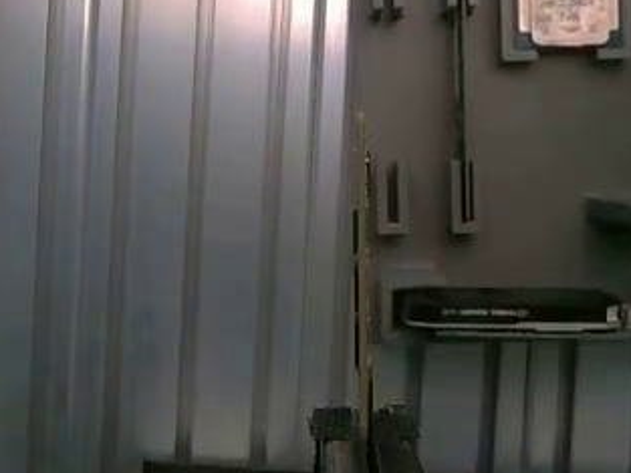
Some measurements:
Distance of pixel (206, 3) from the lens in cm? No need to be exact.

41 centimeters

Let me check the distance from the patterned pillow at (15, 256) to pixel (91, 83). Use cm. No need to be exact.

not in view

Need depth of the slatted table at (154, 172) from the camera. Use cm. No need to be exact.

42 centimeters

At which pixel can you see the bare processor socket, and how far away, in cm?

not found

